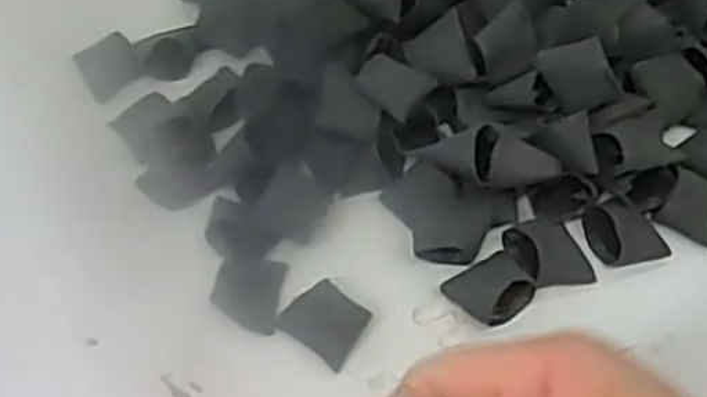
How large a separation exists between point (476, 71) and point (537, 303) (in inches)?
5.39

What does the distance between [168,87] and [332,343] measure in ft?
0.668

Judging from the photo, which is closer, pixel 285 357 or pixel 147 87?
pixel 285 357

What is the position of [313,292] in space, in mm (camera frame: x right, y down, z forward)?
(-21, 49, 456)

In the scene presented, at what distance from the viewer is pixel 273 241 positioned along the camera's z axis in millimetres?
476

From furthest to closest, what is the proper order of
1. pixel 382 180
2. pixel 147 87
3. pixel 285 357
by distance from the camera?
1. pixel 147 87
2. pixel 382 180
3. pixel 285 357

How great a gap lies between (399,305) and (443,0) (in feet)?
0.593

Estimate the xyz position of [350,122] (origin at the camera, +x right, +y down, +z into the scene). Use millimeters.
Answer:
(-2, -43, 488)

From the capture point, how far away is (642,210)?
1.587 feet

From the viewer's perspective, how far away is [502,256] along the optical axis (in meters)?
0.475

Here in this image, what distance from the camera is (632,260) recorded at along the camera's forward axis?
469mm

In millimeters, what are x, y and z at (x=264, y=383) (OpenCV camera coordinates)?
(-45, 94, 441)

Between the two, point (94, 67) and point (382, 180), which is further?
point (94, 67)

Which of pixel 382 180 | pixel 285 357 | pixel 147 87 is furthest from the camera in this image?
pixel 147 87

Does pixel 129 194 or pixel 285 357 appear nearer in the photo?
pixel 285 357

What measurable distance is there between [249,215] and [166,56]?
0.133m

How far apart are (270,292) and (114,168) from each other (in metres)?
0.126

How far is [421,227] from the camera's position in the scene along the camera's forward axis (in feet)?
1.546

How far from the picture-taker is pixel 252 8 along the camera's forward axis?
0.556 metres

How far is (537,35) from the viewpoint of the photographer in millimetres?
503

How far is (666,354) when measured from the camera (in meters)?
0.456

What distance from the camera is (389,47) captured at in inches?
20.33

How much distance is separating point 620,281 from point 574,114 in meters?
0.094
